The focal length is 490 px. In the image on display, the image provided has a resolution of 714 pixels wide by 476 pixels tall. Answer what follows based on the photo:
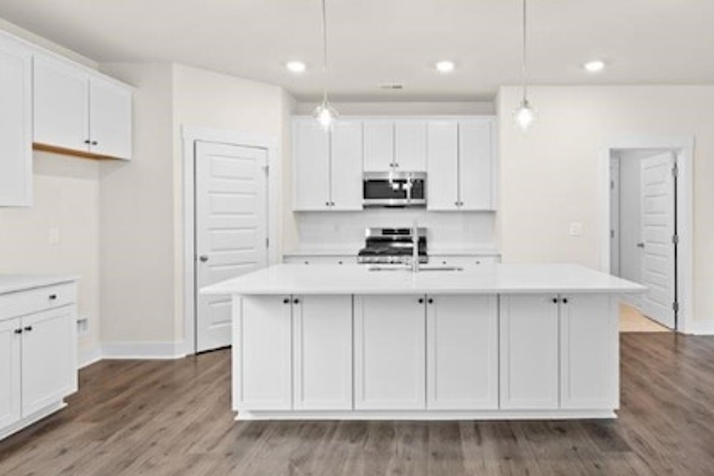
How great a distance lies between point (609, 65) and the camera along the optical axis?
4214 millimetres

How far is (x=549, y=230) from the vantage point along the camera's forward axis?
501cm

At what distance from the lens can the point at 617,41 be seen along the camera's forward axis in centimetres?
363

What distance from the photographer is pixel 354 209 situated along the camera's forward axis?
5.77 m

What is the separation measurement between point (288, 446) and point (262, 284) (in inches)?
36.6

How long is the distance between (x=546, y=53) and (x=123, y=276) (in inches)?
168

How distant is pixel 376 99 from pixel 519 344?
3752mm

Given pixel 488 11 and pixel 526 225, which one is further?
pixel 526 225

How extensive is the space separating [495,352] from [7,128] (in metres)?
3.44

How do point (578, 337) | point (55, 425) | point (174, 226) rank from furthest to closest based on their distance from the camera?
point (174, 226) > point (55, 425) > point (578, 337)

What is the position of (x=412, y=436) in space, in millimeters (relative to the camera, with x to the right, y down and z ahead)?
(342, 1166, 2928)

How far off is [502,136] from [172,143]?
10.6 ft

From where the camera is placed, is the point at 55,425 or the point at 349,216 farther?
the point at 349,216

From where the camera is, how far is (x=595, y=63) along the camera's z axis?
164 inches

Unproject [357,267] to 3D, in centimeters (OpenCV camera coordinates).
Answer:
(3, 23, 389)

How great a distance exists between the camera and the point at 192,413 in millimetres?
3491

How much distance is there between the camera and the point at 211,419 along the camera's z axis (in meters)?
3.38

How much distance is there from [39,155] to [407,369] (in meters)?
3.34

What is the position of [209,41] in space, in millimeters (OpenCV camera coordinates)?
(-1157, -1595, 4137)

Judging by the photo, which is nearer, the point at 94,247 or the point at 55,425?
the point at 55,425

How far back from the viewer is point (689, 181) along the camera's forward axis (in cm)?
474

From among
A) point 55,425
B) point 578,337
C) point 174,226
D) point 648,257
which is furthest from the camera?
point 648,257

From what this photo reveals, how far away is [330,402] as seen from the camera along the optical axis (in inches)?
124
